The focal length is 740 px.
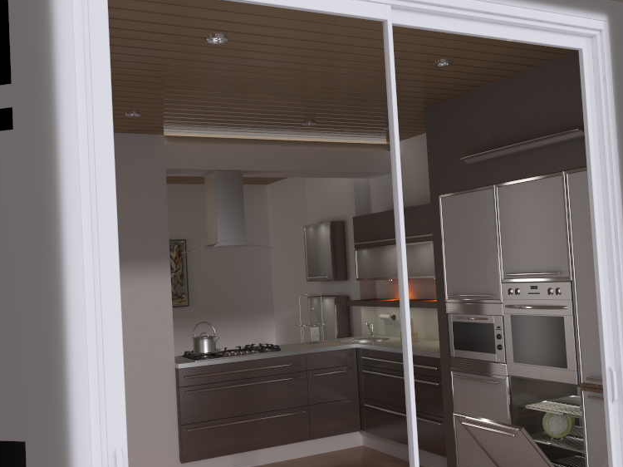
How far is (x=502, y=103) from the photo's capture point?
15.2ft

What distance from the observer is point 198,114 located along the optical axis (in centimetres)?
520

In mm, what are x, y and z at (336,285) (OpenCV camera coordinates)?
(262, 534, 7563)

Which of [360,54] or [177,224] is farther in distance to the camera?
[177,224]

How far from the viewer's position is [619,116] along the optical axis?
3.26 metres

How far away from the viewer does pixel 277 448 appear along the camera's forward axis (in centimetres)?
611

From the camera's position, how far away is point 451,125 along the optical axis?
5.09 metres

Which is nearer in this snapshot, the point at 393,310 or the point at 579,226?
the point at 579,226

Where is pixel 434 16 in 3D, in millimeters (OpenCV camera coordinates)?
(487, -857, 2896)

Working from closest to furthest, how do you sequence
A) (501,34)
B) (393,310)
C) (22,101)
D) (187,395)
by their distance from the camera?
(22,101)
(501,34)
(187,395)
(393,310)

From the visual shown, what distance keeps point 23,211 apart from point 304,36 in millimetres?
1903

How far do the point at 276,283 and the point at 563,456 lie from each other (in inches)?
198

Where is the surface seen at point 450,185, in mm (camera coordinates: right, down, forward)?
(973, -334, 5117)

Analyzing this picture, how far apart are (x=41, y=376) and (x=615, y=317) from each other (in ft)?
7.80

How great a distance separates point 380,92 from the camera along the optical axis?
4.83m

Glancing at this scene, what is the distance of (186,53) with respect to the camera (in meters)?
3.79

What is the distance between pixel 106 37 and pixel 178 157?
12.0 ft

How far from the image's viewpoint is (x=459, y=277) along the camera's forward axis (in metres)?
5.06

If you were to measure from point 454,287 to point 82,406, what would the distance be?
3405 millimetres

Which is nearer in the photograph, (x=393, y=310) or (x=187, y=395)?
(x=187, y=395)

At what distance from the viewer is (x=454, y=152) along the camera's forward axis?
5.06m

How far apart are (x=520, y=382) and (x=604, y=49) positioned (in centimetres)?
229

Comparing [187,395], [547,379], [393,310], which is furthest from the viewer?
[393,310]
